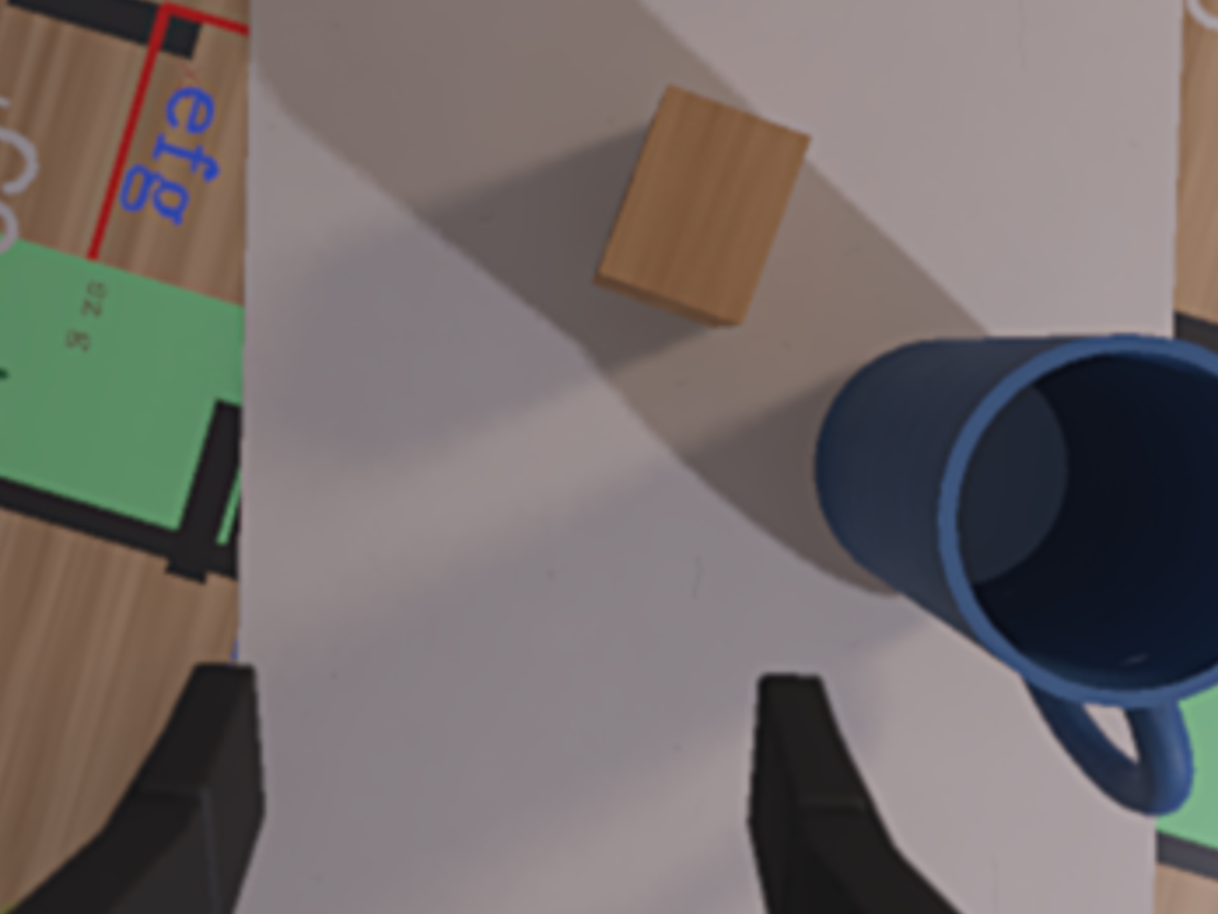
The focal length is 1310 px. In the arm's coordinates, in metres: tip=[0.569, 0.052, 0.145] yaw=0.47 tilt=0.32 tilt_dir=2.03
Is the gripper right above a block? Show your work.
Block: pixel (701, 208)
Spot straight below the gripper: (527, 509)
Offset right in the image ≈ 0.038 m
Offset up in the image ≈ 0.072 m
Image right, in the arm's axes = (cos(yaw), sin(yaw)) = (cos(0.47), sin(0.47)) = (0.892, 0.453)
Image up, in the arm's axes = (-sin(yaw), cos(yaw)) = (-0.453, 0.892)
Move = offset right · image right + offset up · image up = 0.038 · (0.892, 0.453) + 0.072 · (-0.453, 0.892) = (0.001, 0.081) m
Goal = tip + move = (0.569, 0.052) + (0.001, 0.081) = (0.570, 0.133) m
Distance to move = √(0.001² + 0.081²) = 0.081 m
Lined up (within 0.02 m)? 0.081 ≥ 0.02, so no
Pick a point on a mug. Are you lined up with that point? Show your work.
Mug: pixel (1079, 523)
Spot straight below the gripper: (527, 509)
Offset right in the image ≈ 0.134 m
Offset up in the image ≈ 0.000 m
Image right, in the arm's axes = (cos(yaw), sin(yaw)) = (cos(0.47), sin(0.47)) = (0.892, 0.453)
Image up, in the arm's axes = (-sin(yaw), cos(yaw)) = (-0.453, 0.892)
Move = offset right · image right + offset up · image up = 0.134 · (0.892, 0.453) + 0.000 · (-0.453, 0.892) = (0.120, 0.061) m
Goal = tip + move = (0.569, 0.052) + (0.120, 0.061) = (0.689, 0.113) m
Distance to move = √(0.120² + 0.061²) = 0.135 m
Lined up (within 0.02 m)? 0.135 ≥ 0.02, so no
